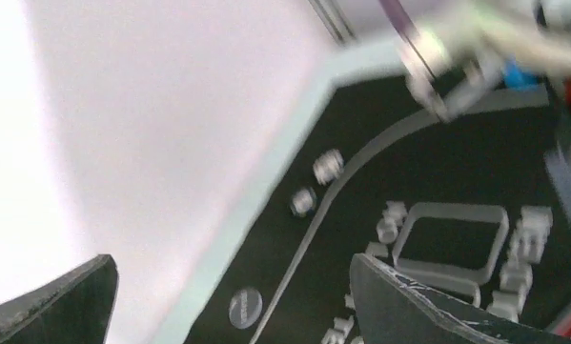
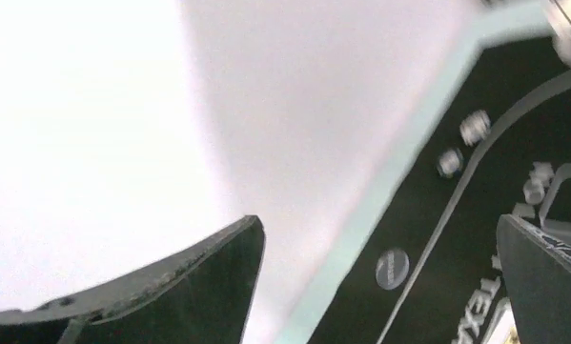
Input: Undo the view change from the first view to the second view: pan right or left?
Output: Right.
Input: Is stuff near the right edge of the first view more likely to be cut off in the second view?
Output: Yes.
